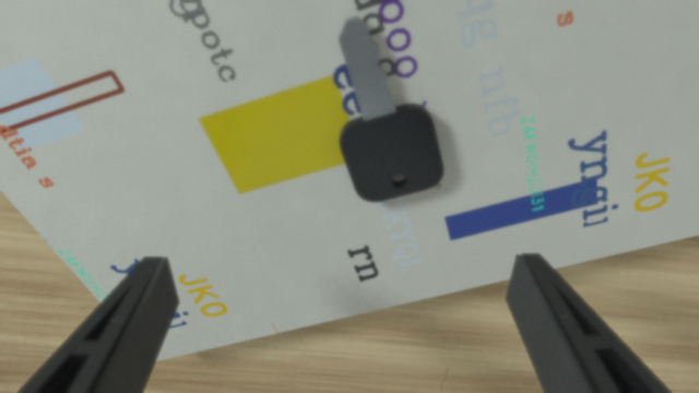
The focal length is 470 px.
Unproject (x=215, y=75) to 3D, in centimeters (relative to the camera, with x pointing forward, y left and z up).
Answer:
(10.3, 2.9, 2.6)

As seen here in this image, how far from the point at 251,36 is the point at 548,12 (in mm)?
62

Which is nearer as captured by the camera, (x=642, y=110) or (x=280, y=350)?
(x=642, y=110)

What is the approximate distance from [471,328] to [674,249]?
68 millimetres

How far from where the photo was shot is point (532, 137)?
0.112m

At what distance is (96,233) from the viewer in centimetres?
12.6

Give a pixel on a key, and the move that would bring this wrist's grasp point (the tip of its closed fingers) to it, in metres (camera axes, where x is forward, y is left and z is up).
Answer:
(384, 128), offset (0.004, -0.009, 0.033)

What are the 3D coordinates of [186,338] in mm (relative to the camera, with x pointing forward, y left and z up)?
(151, 52, -46)

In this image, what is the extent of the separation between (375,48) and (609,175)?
0.069 metres

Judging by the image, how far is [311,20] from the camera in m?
0.096

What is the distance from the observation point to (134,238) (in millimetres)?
127

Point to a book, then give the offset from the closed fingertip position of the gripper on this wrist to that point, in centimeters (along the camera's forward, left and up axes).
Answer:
(268, 176), offset (1.5, 1.9, 2.3)

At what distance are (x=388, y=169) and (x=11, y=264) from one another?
0.121 metres

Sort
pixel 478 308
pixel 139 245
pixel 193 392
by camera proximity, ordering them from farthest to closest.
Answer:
pixel 193 392
pixel 478 308
pixel 139 245

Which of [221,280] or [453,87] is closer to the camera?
[453,87]

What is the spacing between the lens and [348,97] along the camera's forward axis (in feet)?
0.347

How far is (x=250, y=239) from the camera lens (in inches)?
5.05

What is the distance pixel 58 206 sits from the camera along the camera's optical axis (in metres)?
0.121

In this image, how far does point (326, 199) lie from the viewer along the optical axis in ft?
0.398
